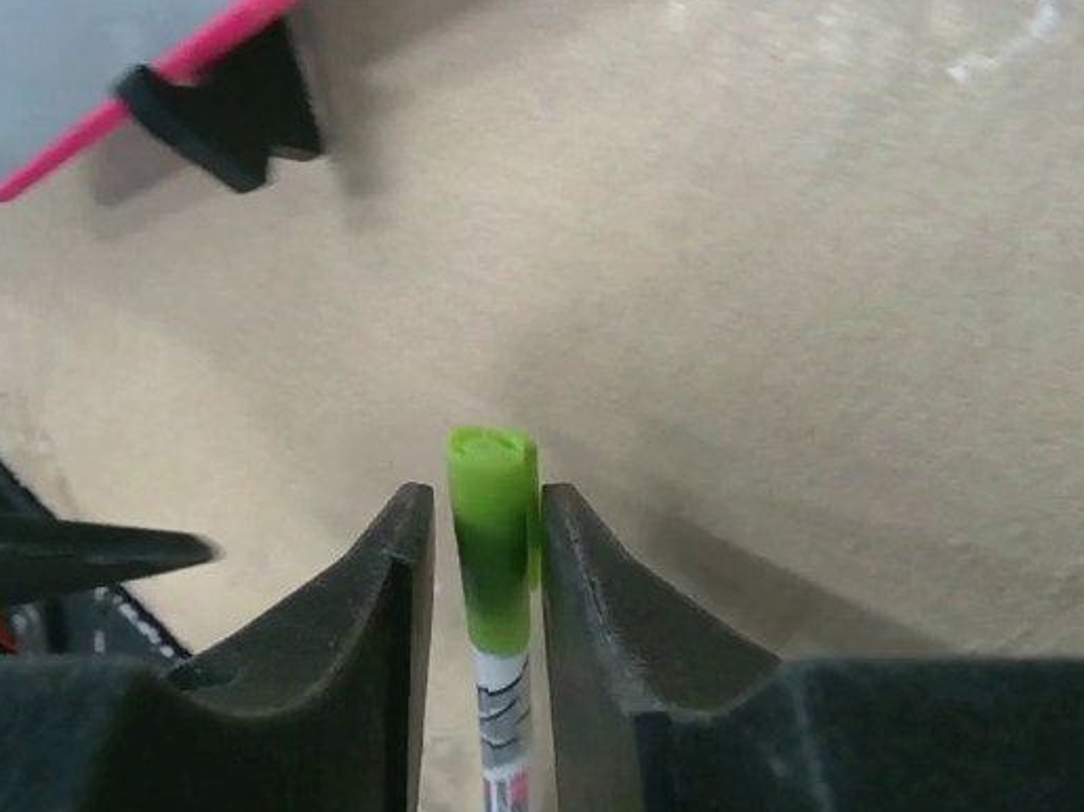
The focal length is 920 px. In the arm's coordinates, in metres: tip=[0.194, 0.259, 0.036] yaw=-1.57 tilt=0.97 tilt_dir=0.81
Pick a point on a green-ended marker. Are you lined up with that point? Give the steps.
Green-ended marker: at (495, 486)
Going straight down, the gripper lands at: (590, 464)
Gap right in the picture: about 0.010 m (as if seen from straight overhead; perspective puts the point's pixel left of the landing spot)
Gap up in the picture: about 0.008 m (as if seen from straight overhead; perspective puts the point's pixel below the landing spot)
Picture right, in the arm's axes = (cos(yaw), sin(yaw)) = (cos(-1.57), sin(-1.57)) = (0.001, -1.000)
Picture up, in the arm's axes = (-sin(yaw), cos(yaw)) = (1.000, 0.001)
Move = gap right * picture right + gap up * picture up = 0.010 * (0.001, -1.000) + 0.008 * (1.000, 0.001) = (0.008, -0.010) m
Goal = tip + move = (0.194, 0.259) + (0.008, -0.010) = (0.202, 0.249) m
Length of the move = sqrt(0.008^2 + (-0.010)^2) = 0.013 m
Lined up (within 0.02 m)? 0.013 < 0.02, so yes
